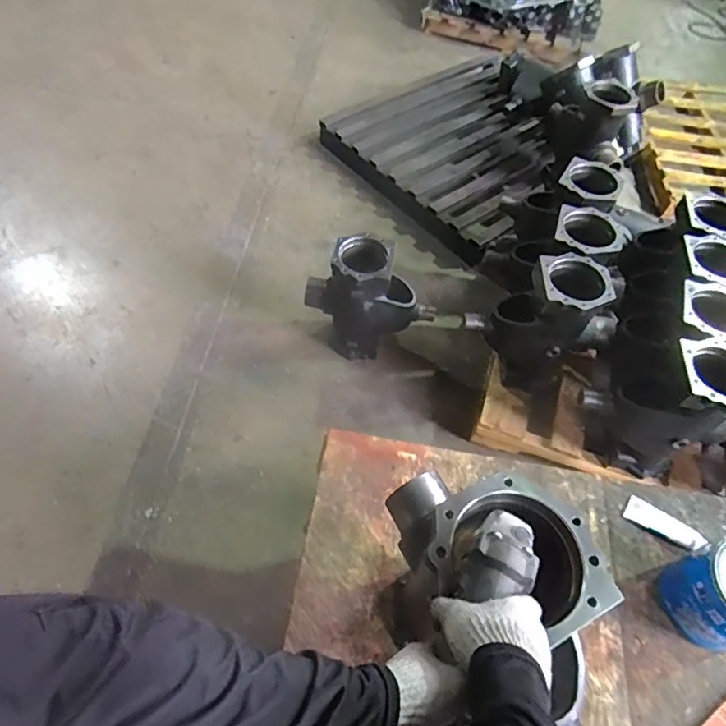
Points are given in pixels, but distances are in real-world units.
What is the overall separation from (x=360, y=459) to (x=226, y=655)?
72.5 centimetres

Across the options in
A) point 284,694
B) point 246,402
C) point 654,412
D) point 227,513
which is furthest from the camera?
point 246,402

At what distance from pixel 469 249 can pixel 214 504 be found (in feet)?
4.250

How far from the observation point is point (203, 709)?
0.345 metres

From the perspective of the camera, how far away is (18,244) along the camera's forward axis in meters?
2.030

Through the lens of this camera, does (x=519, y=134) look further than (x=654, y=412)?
Yes

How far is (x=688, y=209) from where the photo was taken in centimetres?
154.1

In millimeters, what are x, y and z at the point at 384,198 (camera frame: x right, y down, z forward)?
(94, -713, 2262)

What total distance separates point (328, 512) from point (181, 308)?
1248 mm

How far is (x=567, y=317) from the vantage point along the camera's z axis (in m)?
1.375

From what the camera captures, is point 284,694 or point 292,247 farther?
point 292,247

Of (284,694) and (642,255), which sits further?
(642,255)

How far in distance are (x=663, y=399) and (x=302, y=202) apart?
160.6cm

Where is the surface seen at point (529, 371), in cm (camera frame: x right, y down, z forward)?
(52.0, 2.7, 163.1)

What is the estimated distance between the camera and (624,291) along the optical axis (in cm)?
157.5

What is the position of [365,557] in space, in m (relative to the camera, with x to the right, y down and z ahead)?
(0.004, 0.358, 0.961)

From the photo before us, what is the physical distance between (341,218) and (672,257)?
1.284 m

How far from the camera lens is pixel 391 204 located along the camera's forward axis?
2.251 metres

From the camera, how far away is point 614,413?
1.477 metres

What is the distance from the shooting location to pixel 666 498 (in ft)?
3.577

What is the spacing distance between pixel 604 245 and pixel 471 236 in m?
0.685

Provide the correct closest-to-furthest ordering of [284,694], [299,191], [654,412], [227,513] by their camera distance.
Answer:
[284,694]
[654,412]
[227,513]
[299,191]

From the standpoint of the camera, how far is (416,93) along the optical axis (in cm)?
252.7
